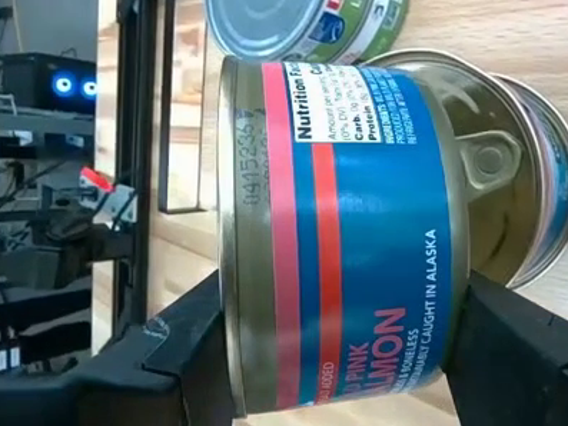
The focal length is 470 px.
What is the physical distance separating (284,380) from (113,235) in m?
0.664

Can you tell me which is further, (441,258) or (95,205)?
(95,205)

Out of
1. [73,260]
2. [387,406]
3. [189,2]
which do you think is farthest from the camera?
[73,260]

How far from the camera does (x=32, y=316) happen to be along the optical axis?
1.800 m

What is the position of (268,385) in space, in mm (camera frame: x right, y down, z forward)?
(-3, 32, 86)

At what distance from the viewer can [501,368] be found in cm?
7.3

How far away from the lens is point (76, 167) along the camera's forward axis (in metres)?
2.450

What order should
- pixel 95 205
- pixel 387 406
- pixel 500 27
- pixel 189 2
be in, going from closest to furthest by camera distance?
pixel 500 27 < pixel 387 406 < pixel 189 2 < pixel 95 205

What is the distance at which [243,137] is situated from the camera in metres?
0.083

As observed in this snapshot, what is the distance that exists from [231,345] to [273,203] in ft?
0.085

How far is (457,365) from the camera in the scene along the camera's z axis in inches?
3.50

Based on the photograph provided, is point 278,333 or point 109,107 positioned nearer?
point 278,333

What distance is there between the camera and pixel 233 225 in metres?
0.079

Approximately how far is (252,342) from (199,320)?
12 mm

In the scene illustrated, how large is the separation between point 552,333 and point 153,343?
0.193 ft

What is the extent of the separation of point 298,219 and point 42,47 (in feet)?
12.430

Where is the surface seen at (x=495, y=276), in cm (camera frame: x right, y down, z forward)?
(5.6, 1.7, 12.3)

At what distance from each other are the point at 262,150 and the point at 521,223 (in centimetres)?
7.7

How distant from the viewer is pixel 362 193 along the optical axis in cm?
8.2

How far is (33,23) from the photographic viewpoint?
11.018ft

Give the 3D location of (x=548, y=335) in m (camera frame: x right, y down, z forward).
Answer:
(0.040, 0.018, 0.069)

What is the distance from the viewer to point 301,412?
505mm

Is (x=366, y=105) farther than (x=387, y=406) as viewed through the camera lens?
No
